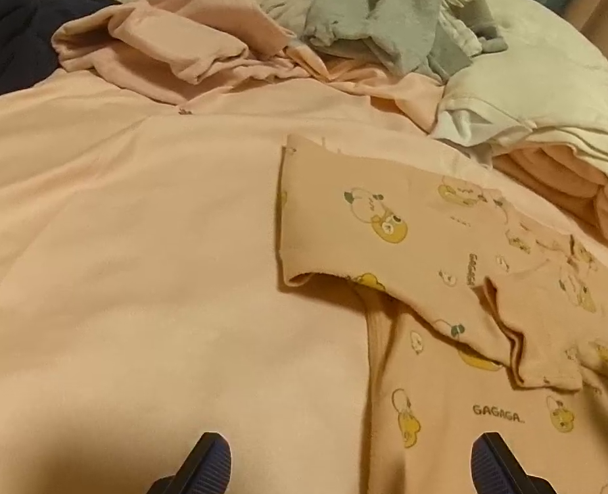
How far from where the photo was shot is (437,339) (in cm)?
20.3

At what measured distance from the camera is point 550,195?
1.446 feet

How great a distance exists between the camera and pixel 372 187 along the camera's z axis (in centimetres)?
29.6

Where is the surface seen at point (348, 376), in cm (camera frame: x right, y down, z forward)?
(1.9, 5.8, 17.4)

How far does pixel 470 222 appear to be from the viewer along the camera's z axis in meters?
0.314

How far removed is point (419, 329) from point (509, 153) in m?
0.334

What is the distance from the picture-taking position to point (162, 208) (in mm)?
217

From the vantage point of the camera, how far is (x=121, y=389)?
0.138m

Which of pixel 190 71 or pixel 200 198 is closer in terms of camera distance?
pixel 200 198

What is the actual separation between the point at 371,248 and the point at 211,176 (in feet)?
0.355

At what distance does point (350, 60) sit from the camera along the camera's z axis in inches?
17.46

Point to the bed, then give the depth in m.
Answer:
(61, 277), 0.165 m

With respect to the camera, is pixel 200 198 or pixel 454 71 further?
pixel 454 71

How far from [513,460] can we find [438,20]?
1.840 feet

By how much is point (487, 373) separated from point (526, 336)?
42mm

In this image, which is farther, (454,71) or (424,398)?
(454,71)

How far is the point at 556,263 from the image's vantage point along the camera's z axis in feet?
1.064

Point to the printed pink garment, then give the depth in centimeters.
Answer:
[422,290], 21.7 centimeters

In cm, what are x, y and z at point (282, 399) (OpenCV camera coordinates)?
(-0.9, 6.1, 15.6)
